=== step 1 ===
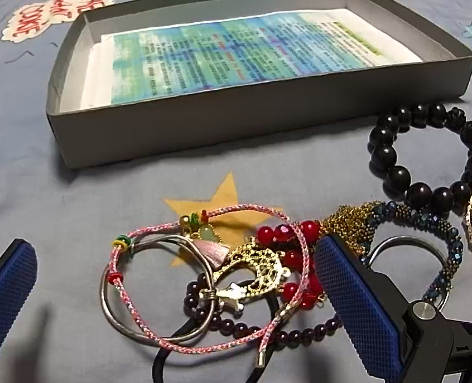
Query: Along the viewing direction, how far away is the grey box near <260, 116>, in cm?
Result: 17.8 cm
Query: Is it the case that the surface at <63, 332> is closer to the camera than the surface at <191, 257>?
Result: yes
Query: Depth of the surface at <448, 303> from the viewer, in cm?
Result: 13.9 cm
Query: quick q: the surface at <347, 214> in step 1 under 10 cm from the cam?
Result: no
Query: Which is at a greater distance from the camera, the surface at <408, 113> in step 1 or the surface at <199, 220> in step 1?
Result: the surface at <408, 113> in step 1
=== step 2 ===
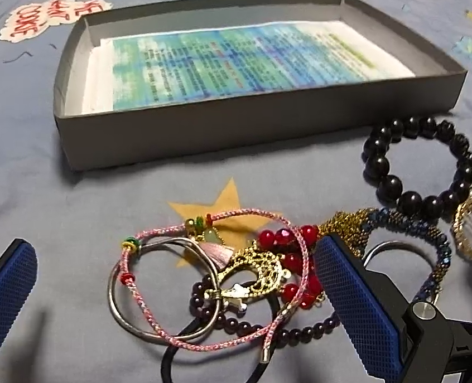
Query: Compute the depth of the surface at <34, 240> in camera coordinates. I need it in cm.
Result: 14.1 cm
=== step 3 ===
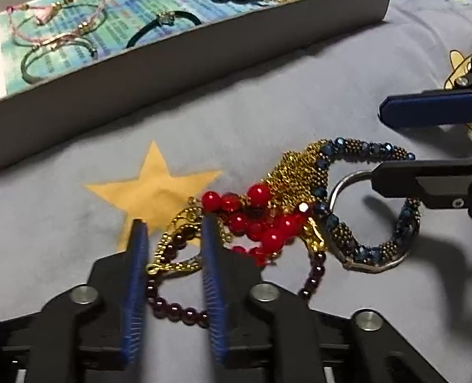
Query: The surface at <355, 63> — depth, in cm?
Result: 18.7 cm
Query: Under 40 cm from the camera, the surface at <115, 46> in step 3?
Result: yes
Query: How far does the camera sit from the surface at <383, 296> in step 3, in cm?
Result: 13.1 cm
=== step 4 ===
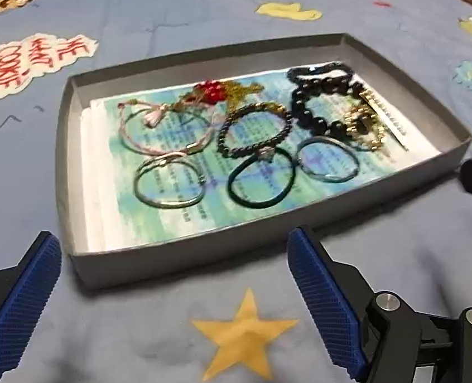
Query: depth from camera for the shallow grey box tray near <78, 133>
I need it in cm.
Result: 25.1 cm
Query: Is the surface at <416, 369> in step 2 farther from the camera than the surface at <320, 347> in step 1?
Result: no
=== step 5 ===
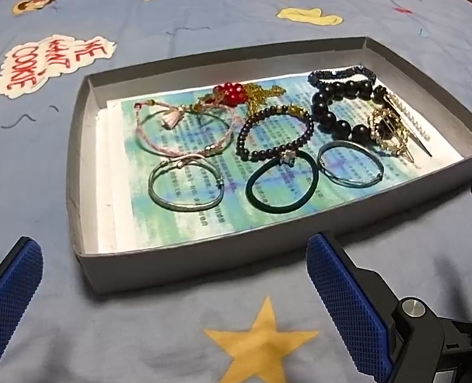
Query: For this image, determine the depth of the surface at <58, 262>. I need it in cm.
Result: 17.3 cm
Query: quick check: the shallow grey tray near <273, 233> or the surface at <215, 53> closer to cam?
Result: the shallow grey tray near <273, 233>
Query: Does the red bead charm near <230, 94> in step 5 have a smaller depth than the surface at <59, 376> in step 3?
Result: no
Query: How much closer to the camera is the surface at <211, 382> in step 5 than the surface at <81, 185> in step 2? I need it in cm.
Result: 2.7 cm
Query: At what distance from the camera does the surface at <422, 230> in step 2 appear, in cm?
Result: 16.9 cm
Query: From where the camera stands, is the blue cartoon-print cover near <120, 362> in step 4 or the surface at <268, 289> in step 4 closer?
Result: the blue cartoon-print cover near <120, 362> in step 4
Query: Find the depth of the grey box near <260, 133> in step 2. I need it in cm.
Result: 19.1 cm
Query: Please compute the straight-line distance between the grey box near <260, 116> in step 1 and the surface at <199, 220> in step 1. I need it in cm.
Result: 6.5 cm
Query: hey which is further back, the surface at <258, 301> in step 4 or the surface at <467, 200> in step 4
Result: the surface at <467, 200> in step 4
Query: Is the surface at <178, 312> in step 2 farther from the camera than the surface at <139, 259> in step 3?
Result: yes
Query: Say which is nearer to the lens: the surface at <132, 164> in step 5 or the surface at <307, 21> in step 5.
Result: the surface at <132, 164> in step 5
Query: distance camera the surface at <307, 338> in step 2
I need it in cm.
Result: 13.9 cm
